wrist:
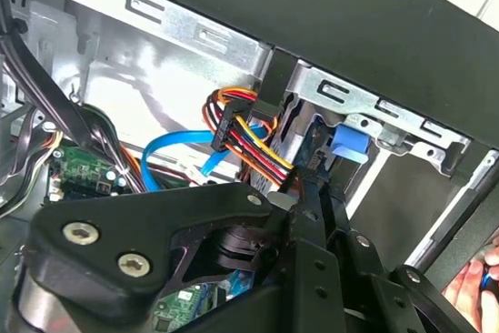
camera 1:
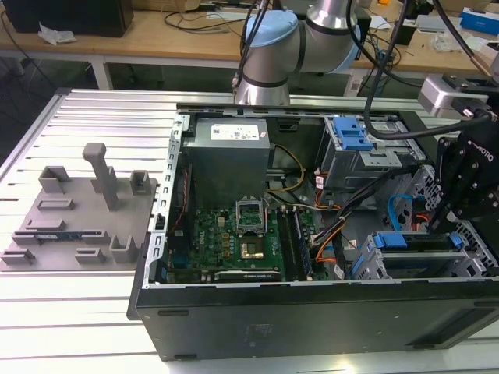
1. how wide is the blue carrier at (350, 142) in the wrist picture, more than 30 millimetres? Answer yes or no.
No.
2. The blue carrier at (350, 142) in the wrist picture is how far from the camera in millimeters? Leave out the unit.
159
